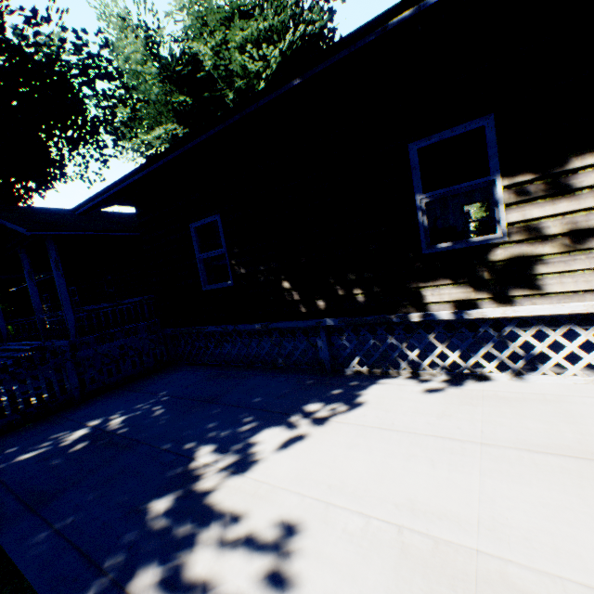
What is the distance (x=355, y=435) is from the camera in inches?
139

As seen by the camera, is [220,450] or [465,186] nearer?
[220,450]

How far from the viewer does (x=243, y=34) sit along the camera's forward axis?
25.8 m

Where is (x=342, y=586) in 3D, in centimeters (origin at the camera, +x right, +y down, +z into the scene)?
(30, 187, 192)

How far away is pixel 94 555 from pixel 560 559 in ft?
11.3

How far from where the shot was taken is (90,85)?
619 inches

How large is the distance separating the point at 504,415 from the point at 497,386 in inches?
30.5

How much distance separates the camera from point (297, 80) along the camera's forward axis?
374 centimetres

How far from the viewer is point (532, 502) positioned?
227cm

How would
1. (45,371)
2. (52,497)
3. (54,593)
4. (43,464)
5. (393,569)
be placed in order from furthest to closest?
1. (45,371)
2. (43,464)
3. (52,497)
4. (54,593)
5. (393,569)

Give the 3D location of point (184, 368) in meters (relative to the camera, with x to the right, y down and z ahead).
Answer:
(-3.02, 1.90, 7.95)

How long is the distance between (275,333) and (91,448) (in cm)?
354

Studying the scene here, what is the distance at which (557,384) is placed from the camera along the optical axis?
386cm

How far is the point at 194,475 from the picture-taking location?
3.32 meters

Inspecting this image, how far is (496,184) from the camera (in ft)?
12.6

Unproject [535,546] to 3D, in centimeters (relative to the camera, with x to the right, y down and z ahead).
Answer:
(157, 164, 196)

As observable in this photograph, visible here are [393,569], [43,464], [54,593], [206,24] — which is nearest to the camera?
[393,569]

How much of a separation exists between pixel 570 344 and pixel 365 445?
2.95m

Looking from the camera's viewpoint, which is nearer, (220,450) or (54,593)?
(54,593)

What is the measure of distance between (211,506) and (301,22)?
36.5 m

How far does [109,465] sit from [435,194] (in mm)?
5720

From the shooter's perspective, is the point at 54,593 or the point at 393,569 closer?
the point at 393,569

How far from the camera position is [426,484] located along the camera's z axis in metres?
2.63
